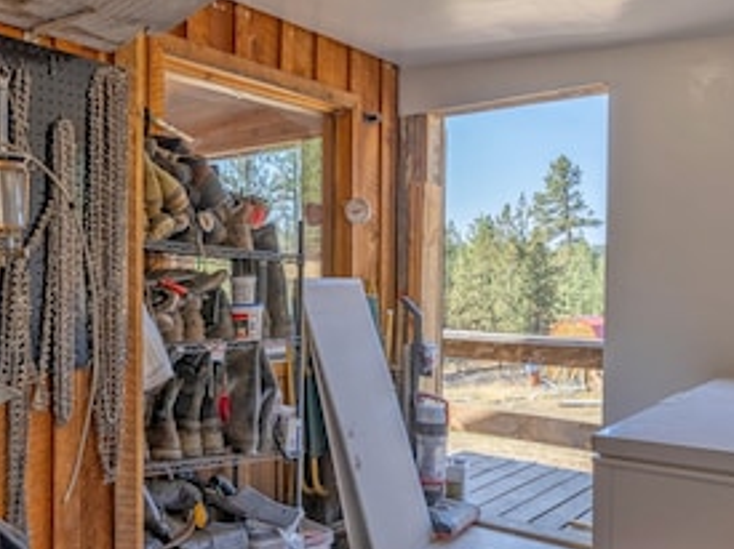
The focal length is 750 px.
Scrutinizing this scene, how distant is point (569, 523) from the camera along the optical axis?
3.88 meters

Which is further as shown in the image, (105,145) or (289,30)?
(289,30)

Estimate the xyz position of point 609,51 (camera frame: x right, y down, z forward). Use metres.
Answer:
(1.12, -1.07, 3.88)

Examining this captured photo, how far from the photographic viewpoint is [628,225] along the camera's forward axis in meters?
3.87

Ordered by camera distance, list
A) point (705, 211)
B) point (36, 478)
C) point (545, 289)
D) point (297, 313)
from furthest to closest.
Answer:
point (545, 289)
point (705, 211)
point (297, 313)
point (36, 478)

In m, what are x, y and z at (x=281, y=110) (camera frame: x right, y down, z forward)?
(-0.46, -0.84, 3.84)

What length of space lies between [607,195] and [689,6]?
93 centimetres

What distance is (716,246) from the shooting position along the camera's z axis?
371cm

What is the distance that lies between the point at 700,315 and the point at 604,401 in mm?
582

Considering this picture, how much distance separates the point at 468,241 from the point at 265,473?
260cm

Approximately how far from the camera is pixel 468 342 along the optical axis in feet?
18.1

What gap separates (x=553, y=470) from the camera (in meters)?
4.99

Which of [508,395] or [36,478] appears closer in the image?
[36,478]

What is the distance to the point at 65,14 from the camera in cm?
157

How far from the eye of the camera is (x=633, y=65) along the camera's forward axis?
384cm

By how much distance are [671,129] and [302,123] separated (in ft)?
5.66

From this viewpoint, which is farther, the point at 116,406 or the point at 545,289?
the point at 545,289

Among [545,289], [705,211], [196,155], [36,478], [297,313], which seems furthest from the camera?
[545,289]

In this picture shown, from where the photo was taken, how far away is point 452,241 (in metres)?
4.88

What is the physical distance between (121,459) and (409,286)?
2533 millimetres

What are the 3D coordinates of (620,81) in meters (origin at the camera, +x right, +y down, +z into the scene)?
(1.17, -0.92, 3.87)

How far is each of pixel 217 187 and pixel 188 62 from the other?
62 centimetres

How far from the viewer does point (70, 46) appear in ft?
5.66
